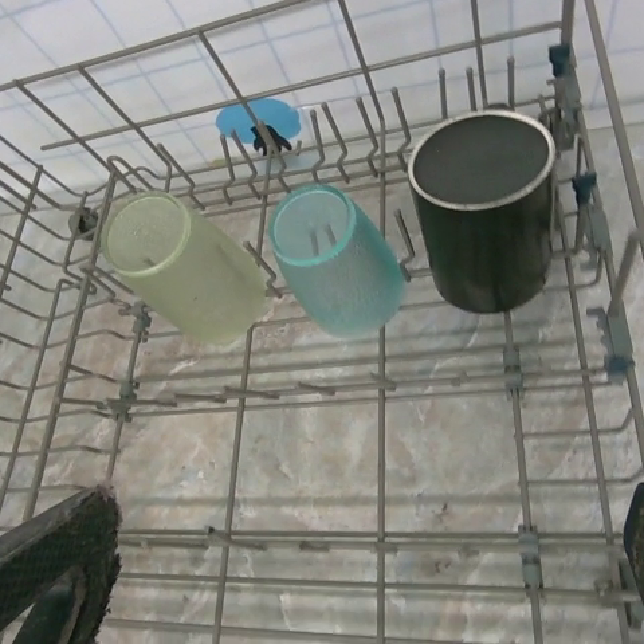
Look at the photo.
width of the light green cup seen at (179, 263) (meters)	0.069
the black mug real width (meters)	0.075
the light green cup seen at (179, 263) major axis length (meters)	0.128
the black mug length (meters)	0.124
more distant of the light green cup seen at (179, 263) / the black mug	light green cup
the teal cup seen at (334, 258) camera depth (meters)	0.302
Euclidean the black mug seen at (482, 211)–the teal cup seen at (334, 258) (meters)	0.086
